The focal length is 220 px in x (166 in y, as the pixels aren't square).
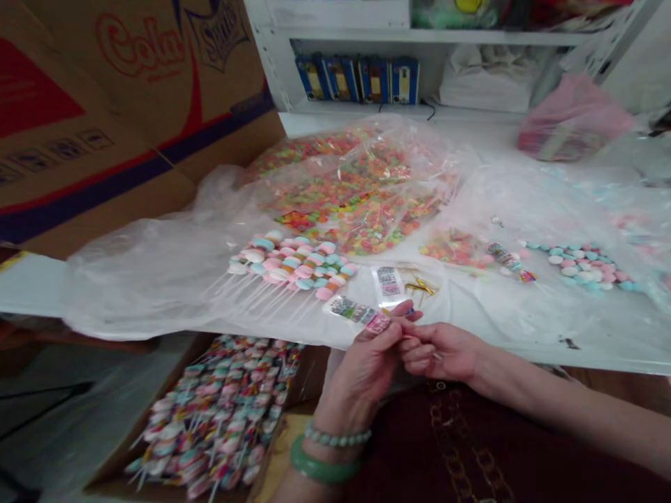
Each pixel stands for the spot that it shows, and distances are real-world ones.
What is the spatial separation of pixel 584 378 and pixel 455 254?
77.6 cm

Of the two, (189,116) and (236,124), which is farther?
(236,124)

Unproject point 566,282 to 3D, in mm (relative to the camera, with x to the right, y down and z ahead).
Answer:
(422, 78, 315)

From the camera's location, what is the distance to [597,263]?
0.309 meters

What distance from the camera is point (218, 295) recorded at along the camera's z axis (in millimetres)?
460

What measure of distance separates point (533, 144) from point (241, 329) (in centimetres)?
100.9

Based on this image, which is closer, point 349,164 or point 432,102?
point 349,164

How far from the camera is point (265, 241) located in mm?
464

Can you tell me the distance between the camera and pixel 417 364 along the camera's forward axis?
24.3 cm

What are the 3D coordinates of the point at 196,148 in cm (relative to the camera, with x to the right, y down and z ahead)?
(-28.8, -30.1, 60.6)

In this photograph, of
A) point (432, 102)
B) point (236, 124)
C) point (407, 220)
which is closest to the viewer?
point (407, 220)

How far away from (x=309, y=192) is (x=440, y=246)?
1.231 feet

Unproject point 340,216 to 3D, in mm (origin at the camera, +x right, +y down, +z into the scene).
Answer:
(16, -113, 570)

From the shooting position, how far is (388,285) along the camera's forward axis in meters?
0.413

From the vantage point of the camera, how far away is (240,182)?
597mm

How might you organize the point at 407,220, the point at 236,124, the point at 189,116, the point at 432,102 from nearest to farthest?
the point at 407,220
the point at 189,116
the point at 236,124
the point at 432,102

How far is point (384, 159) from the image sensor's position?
566mm

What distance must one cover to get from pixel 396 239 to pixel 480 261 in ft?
0.613

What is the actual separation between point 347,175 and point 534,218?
1.474 feet

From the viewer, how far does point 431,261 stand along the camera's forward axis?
15.92 inches

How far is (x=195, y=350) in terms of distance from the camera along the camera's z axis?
2.287ft

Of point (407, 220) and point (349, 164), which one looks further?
point (349, 164)

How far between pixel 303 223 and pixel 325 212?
0.073m
